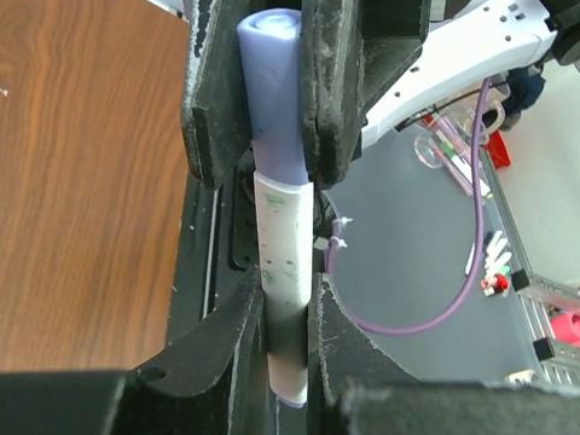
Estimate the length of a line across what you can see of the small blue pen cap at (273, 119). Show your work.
Physical span ≈ 3.1 cm
Edge pixels: (268, 10), (276, 180)
Apparent span = √((276 - 268)² + (180 - 10)²) = 170 px
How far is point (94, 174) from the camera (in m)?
0.403
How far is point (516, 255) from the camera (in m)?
0.803
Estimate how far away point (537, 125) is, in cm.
266.1
